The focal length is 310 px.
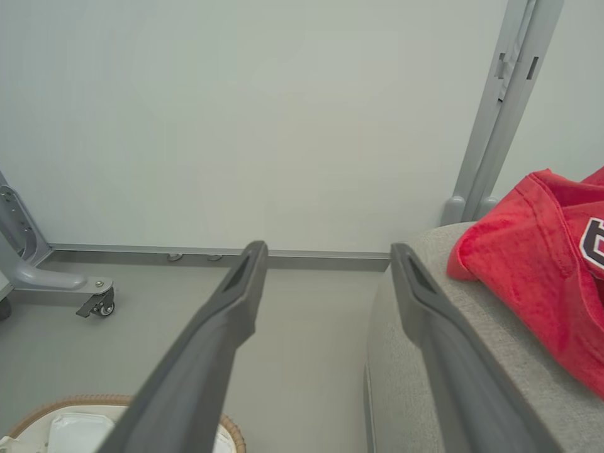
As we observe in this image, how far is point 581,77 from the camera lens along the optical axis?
47.1cm

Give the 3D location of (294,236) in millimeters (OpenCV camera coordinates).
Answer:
(-15, 23, 705)

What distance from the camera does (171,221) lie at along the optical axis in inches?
27.70

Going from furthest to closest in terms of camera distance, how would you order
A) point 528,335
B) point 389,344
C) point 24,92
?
point 24,92 → point 389,344 → point 528,335

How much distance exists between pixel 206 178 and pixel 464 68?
0.509m

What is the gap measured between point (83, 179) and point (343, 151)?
0.541 m

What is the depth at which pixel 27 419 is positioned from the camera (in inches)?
14.49

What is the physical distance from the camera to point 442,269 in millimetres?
312

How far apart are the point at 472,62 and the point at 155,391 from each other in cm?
59.9

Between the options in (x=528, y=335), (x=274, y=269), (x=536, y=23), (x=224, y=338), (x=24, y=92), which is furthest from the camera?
(x=274, y=269)

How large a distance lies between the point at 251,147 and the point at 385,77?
26.8cm

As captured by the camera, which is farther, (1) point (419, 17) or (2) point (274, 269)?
(2) point (274, 269)

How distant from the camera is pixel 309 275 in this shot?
0.767m

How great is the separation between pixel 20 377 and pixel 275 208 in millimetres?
575

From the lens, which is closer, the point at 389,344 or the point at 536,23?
the point at 389,344

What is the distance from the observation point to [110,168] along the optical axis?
636 mm

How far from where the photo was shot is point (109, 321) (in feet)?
2.200

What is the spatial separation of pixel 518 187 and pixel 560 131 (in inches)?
14.83

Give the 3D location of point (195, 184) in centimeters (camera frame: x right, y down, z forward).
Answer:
(-21.7, -8.7, 64.3)

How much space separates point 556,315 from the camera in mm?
196

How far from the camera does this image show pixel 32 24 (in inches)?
19.15

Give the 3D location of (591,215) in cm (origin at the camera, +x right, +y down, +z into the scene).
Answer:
(20.3, -0.8, 20.1)

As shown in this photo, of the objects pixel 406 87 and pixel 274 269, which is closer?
pixel 406 87
